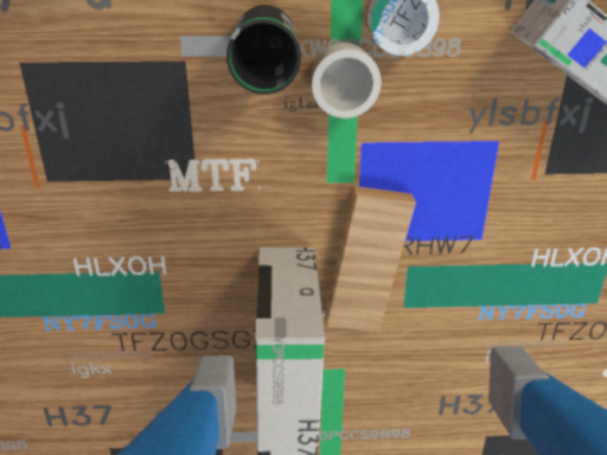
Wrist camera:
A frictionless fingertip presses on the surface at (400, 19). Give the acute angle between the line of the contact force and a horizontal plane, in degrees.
90°
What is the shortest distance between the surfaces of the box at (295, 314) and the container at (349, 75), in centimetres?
8.7 centimetres
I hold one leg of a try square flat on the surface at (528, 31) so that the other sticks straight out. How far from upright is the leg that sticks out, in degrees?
90°
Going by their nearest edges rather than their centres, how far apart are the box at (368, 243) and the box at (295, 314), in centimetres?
0.8 centimetres
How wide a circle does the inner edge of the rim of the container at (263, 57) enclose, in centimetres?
2.8 centimetres
